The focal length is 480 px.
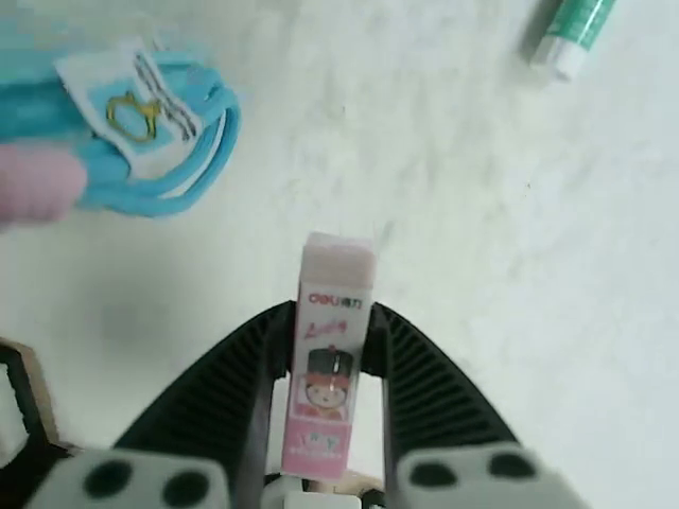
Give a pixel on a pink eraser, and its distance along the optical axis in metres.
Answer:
(337, 276), 0.120 metres

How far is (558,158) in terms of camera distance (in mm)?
225

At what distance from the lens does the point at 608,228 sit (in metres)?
0.234

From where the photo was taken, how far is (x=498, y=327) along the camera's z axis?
0.251m

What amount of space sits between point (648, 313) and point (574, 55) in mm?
134

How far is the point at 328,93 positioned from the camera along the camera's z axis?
0.218m

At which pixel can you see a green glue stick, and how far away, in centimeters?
[573, 25], 19.9 centimeters

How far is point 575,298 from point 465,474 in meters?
0.192

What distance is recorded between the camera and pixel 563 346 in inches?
9.96

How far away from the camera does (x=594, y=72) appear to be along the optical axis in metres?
0.213

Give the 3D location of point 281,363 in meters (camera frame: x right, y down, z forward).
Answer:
(-0.018, 0.028, 0.123)

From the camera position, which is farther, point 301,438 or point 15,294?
point 15,294

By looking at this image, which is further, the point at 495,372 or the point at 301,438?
the point at 495,372

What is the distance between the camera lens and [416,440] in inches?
3.47

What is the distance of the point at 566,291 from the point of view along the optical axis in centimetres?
24.4

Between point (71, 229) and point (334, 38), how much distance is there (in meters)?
0.158

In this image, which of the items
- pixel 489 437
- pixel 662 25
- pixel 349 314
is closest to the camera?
pixel 489 437

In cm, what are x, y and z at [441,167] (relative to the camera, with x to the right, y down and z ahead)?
(4.3, -4.2, 22.6)

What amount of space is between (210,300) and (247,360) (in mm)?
148
